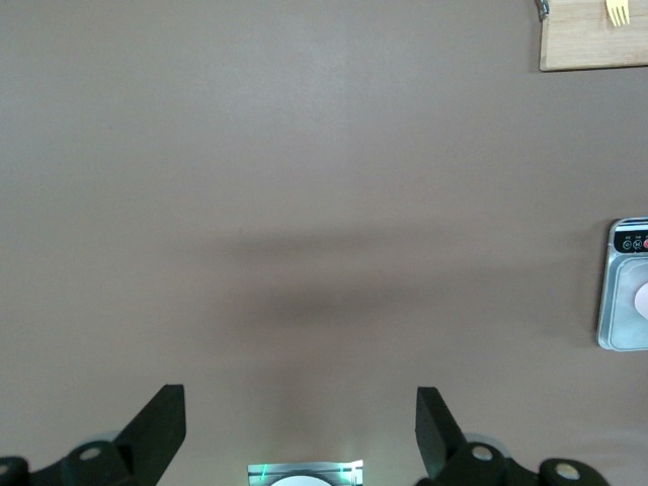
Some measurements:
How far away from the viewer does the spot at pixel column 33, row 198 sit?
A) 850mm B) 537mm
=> B) 537mm
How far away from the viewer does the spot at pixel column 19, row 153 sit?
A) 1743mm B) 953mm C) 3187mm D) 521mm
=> D) 521mm
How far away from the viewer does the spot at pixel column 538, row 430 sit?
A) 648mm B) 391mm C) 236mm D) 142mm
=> A) 648mm
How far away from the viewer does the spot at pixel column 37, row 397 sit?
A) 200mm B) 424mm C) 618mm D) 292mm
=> C) 618mm
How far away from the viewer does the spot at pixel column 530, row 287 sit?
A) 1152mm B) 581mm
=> B) 581mm
